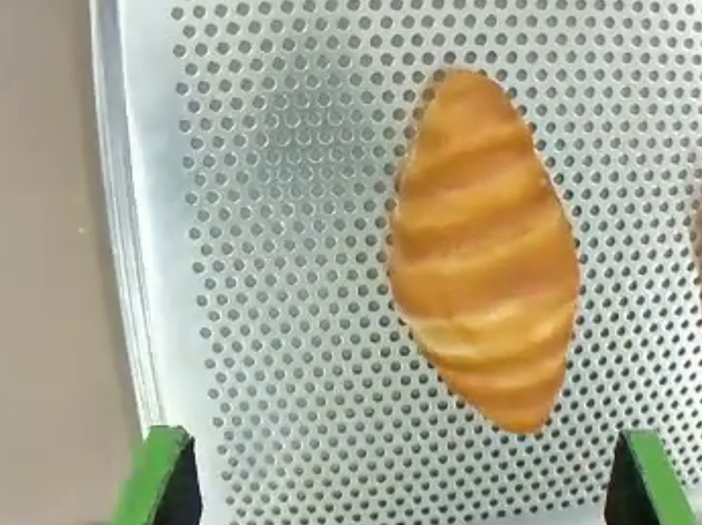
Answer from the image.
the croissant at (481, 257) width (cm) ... 7
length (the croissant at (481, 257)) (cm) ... 13
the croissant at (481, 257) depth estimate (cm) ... 25
